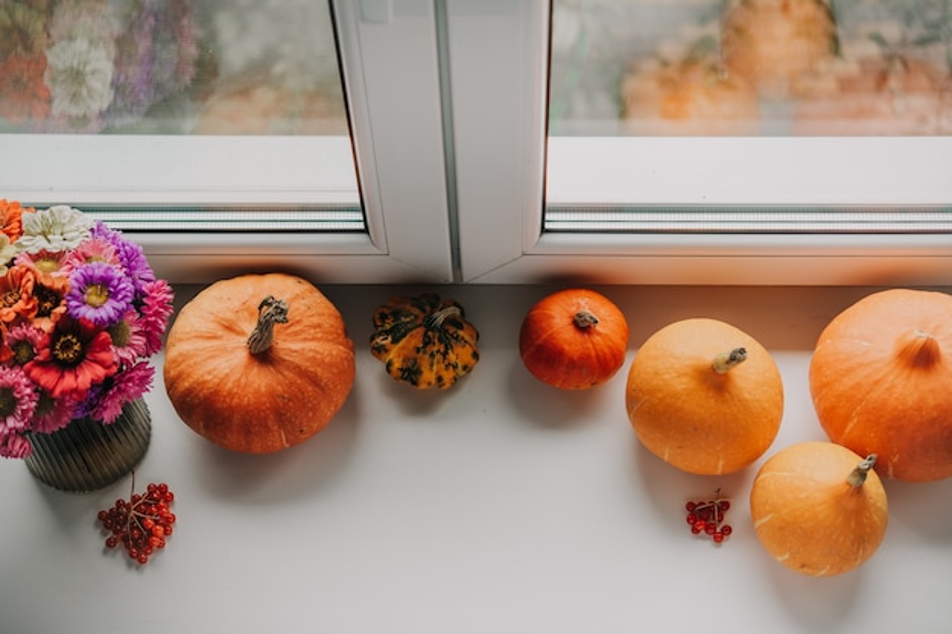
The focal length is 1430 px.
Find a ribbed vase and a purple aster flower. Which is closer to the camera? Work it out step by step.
Ribbed vase: pixel (92, 450), depth ≈ 118.3 cm
Purple aster flower: pixel (99, 294), depth ≈ 106.5 cm
Depths: 106.5 < 118.3
Answer: purple aster flower
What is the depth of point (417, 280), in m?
1.30
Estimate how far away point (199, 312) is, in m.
1.19
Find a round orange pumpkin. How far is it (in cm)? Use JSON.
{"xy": [259, 362], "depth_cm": 116.9}
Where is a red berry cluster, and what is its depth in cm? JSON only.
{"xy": [140, 522], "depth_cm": 120.3}
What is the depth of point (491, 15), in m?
1.02
